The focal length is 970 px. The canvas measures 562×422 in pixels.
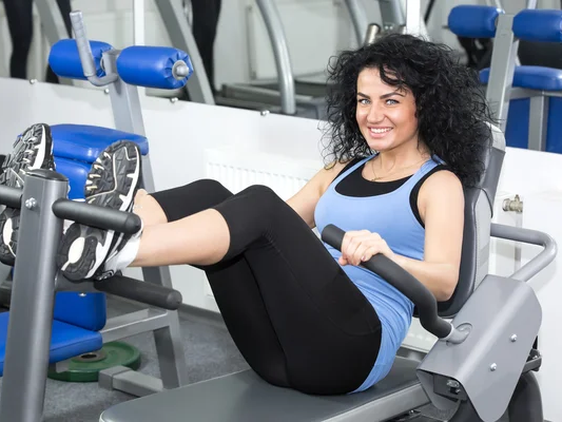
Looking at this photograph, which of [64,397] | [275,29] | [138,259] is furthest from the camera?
[275,29]

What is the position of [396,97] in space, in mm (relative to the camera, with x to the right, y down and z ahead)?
(256, -250, 2154)

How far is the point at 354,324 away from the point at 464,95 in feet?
1.95

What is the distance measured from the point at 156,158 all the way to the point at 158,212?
179 centimetres

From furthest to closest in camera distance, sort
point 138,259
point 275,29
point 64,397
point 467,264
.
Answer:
point 275,29
point 64,397
point 467,264
point 138,259

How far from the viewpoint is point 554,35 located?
2.72 m

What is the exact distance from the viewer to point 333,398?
201cm

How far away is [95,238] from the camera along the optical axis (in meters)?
1.72

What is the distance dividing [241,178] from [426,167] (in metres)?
1.26

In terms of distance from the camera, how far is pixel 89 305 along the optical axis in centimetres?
251

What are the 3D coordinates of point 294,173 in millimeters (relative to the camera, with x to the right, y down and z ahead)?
(45, -123, 3190)

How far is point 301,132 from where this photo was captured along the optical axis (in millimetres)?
3407

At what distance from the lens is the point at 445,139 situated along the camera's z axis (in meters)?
2.16

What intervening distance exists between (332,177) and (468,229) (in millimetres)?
423

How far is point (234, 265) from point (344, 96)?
581 millimetres

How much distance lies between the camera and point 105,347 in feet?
11.1

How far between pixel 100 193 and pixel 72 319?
0.85m

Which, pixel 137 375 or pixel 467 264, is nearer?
pixel 467 264

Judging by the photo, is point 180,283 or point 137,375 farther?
point 180,283

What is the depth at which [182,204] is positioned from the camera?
82.0 inches

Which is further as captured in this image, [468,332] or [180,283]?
[180,283]

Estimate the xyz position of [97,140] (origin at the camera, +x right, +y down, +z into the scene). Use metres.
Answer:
(-0.48, -0.18, 2.55)

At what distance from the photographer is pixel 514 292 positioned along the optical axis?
1988 mm
